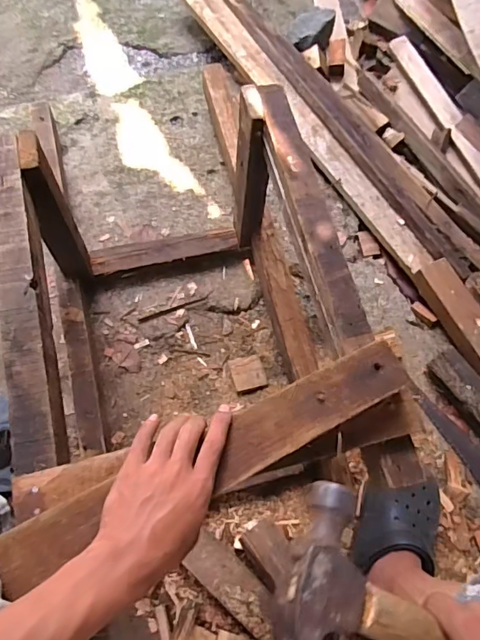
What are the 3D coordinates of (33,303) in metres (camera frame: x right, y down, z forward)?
(-0.237, -0.019, 0.541)

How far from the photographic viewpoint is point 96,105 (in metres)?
1.11

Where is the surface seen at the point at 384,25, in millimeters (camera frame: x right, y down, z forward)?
(348, -706, 1206)

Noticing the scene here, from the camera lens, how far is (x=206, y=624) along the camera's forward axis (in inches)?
27.82

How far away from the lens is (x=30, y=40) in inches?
47.16

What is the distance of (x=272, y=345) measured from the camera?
36.69 inches

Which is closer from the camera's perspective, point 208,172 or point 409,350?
point 409,350

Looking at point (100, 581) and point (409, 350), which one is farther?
point (409, 350)

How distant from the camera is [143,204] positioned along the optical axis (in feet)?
3.31

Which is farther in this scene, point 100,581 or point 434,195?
point 434,195

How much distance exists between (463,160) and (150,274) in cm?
71.2

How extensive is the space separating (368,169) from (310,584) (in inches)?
35.82

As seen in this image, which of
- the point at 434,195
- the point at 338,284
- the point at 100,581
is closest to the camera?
the point at 100,581

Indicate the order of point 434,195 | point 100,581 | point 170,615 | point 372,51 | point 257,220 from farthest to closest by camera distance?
point 372,51, point 434,195, point 257,220, point 170,615, point 100,581

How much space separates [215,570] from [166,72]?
3.585 ft

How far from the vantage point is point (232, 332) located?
0.93 m

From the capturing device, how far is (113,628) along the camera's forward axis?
0.72 meters

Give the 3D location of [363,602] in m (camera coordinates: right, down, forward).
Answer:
(0.074, 0.171, 0.279)

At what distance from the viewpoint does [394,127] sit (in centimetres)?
109.1

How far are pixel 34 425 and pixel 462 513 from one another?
2.304 feet

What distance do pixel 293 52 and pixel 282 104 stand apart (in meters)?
0.53

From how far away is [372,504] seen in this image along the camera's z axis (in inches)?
29.21

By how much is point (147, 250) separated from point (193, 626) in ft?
2.15
